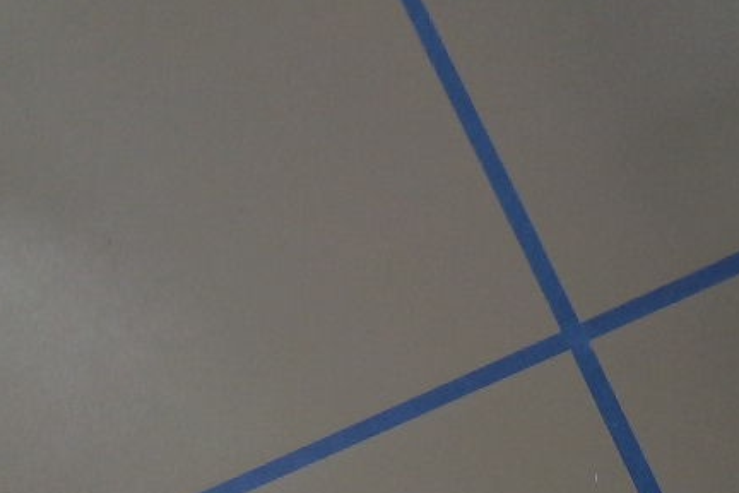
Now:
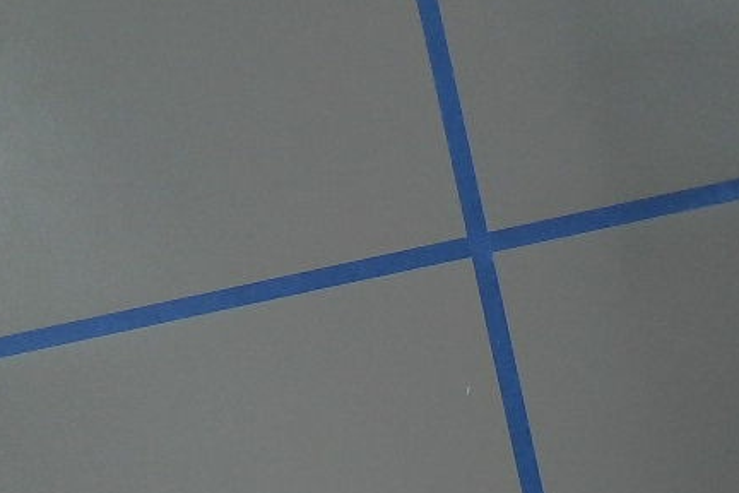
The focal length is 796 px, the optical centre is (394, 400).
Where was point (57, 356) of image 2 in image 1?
out of view
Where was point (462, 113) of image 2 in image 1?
[531, 219]
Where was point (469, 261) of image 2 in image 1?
[569, 354]
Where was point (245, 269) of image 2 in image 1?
[360, 407]
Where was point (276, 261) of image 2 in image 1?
[386, 393]
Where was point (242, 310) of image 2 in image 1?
[364, 445]
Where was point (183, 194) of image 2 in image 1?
[293, 351]
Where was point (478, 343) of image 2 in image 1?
[594, 430]
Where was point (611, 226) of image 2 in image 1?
[701, 290]
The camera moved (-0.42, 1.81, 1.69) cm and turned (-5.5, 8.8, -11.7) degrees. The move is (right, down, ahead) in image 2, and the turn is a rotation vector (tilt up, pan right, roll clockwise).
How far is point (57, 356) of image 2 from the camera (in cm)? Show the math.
In image 1: out of view, so can't triangulate
Estimated depth ≈ 38.9 cm
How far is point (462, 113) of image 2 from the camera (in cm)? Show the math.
In image 1: (531, 219)
Lens distortion: small
With the camera's turn undone = (531, 219) rotated by (5.5, -8.8, 11.7) degrees = (452, 161)
Parallax in y = 161 - 113 = 48 px
Pixels from centre = 161 - 400 = -239 px
Depth = (focal length · move down - pixels from centre · move ahead) / parallax = (796 · 1.81 - (-239) · 1.69) / 48 = (1440.76 - (-403.91)) / 48 = 1844.67 / 48 = 38.4 cm
